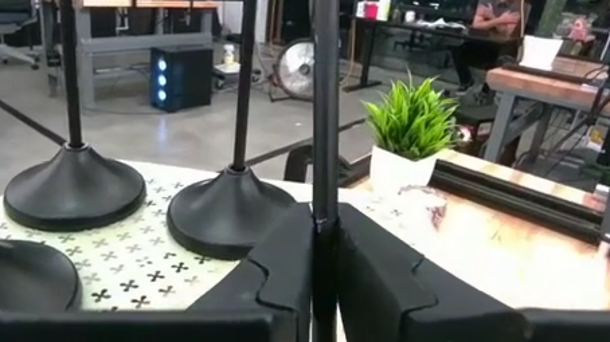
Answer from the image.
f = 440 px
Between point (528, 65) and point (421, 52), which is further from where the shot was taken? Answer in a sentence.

Point (421, 52) lies farther out.

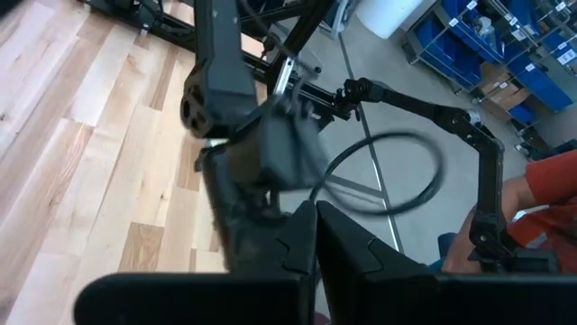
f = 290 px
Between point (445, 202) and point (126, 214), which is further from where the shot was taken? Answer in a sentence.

Point (445, 202) lies farther out.

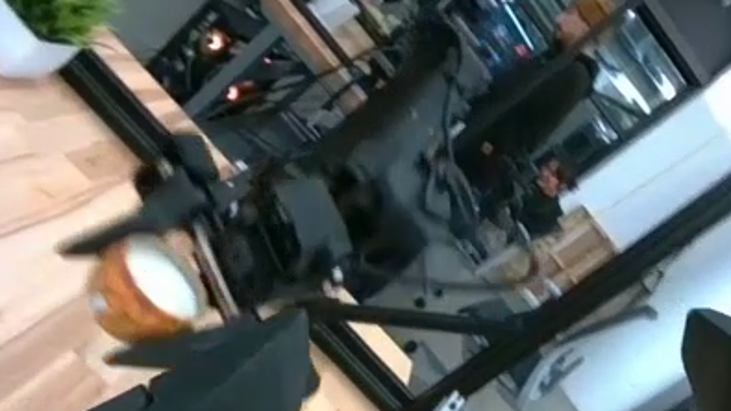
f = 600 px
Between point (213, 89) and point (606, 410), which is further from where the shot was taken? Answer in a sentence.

Point (606, 410) lies farther out.

